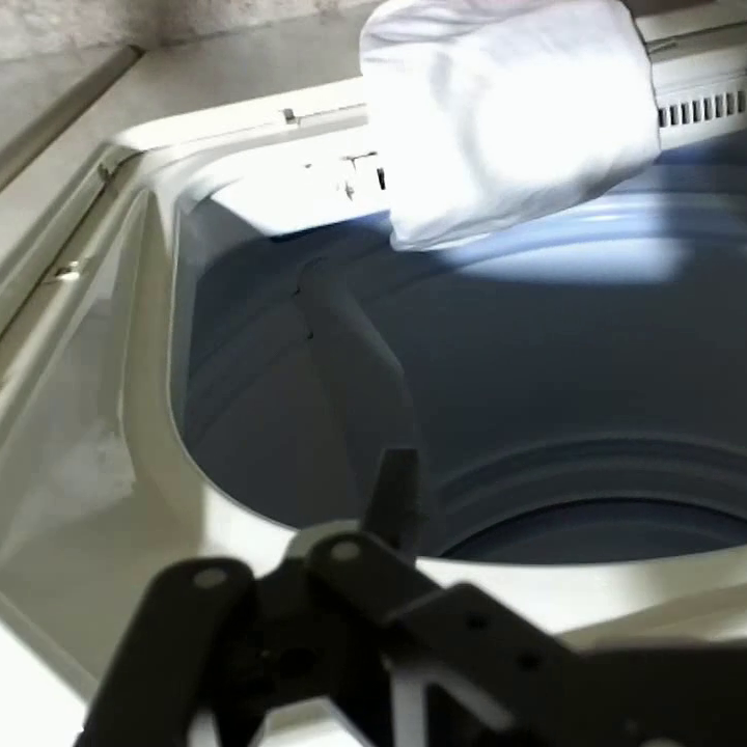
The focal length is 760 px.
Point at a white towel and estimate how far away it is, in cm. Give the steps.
Position in the image: (510, 125)
Edge pixels: (370, 131), (653, 85)
Apparent size = sqrt((653 - 370)^2 + (131 - 85)^2) = 287 px
True size: about 19.8 cm
Distance from the camera = focal length * true size / apparent size = 760 * 19.8 / 287 = 52.4 cm
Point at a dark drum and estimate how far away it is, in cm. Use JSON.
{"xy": [625, 342], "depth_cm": 85.5}
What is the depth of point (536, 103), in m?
0.524
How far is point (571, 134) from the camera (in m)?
0.536
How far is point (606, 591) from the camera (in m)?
0.257
